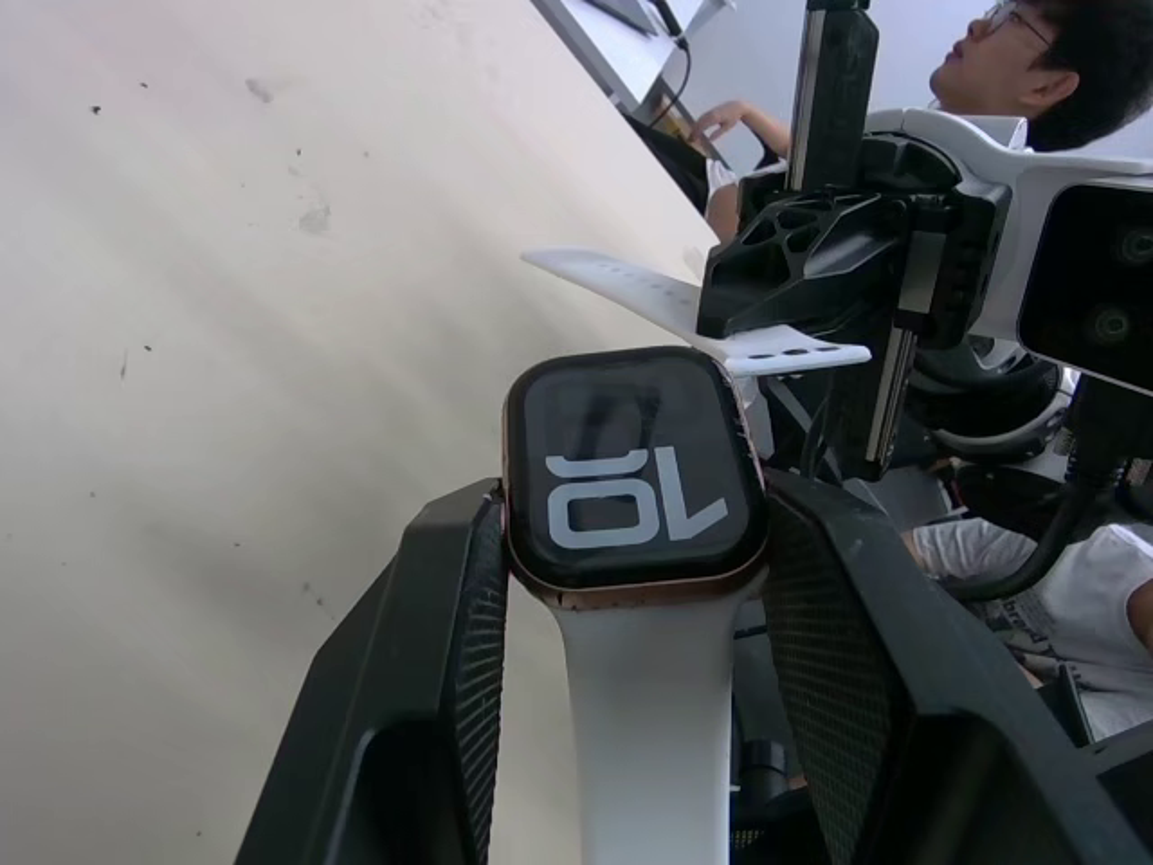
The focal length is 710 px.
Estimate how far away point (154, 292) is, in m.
0.161
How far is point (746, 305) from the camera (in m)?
0.118
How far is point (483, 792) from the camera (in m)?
0.068
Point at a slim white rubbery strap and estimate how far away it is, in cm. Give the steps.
Pixel: (651, 667)
Edge pixels: (576, 744), (730, 728)
Size in the image = sqrt((730 - 576)^2 + (744 - 728)^2) = 155 px
Physical size ≈ 2.1 cm
Depth = focal length * physical size / size in the image = 710 * 2.1 / 155 = 9.6 cm
